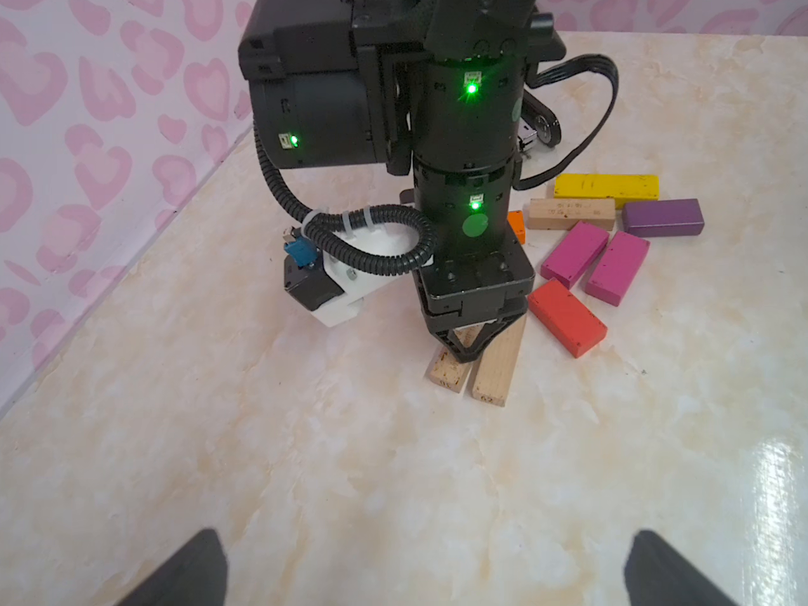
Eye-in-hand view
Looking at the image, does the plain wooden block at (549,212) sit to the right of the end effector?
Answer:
yep
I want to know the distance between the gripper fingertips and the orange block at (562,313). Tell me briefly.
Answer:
About 0.271 m.
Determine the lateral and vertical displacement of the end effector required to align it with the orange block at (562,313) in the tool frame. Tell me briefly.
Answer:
Move 0.109 m to the right and 0.068 m down.
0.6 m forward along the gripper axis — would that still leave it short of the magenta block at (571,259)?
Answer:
nope
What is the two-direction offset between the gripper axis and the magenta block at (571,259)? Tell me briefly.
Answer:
You'd move 0.124 m to the right and 0.041 m down.
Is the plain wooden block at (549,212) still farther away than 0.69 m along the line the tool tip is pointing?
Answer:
nope
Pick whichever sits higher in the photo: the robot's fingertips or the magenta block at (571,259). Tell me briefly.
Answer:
The magenta block at (571,259) is higher in the photo.
